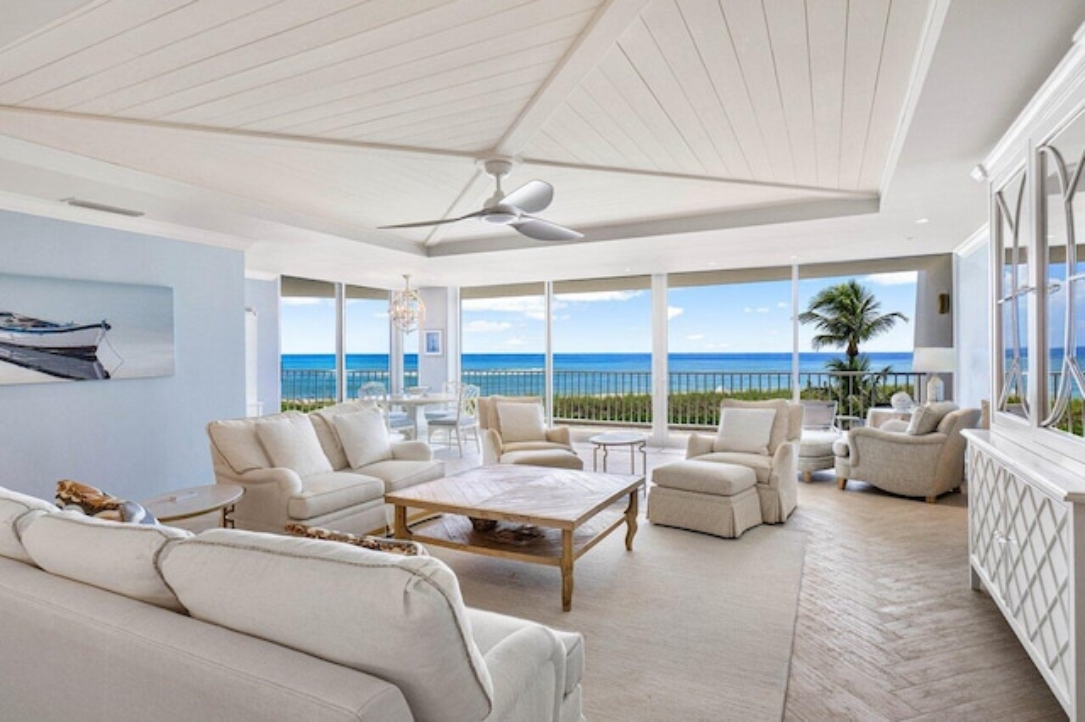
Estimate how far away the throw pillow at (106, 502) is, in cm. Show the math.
Edges: (55, 490), (158, 521)
Physical size ≈ 37.7 cm
Size in the image = √((158 - 55)² + (521 - 490)²) = 108 px
Focal length ≈ 620 px
Distance from the camera = focal length · physical size / size in the image = 620 · 37.7 / 108 = 216.4 cm
